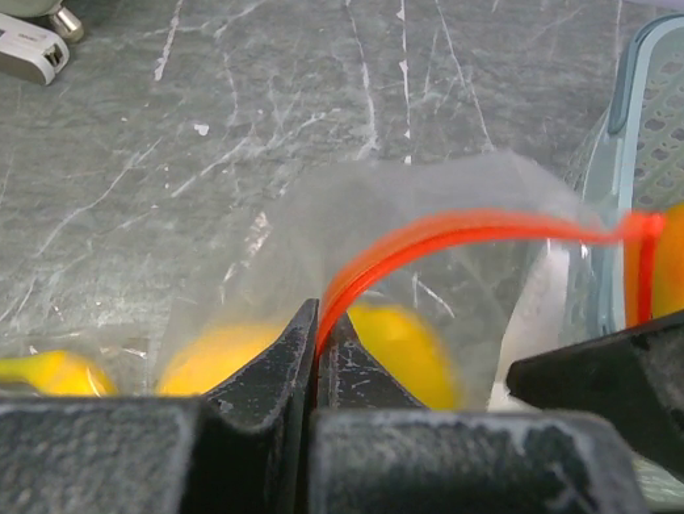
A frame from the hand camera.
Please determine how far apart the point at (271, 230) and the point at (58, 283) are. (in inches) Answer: ~6.0 in
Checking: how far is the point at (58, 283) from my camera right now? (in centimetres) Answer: ~35.7 cm
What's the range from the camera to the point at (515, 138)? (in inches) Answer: ~19.0 in
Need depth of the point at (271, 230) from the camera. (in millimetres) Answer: ~400 mm
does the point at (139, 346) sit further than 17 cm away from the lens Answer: yes
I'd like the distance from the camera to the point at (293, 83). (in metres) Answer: ~0.468 m
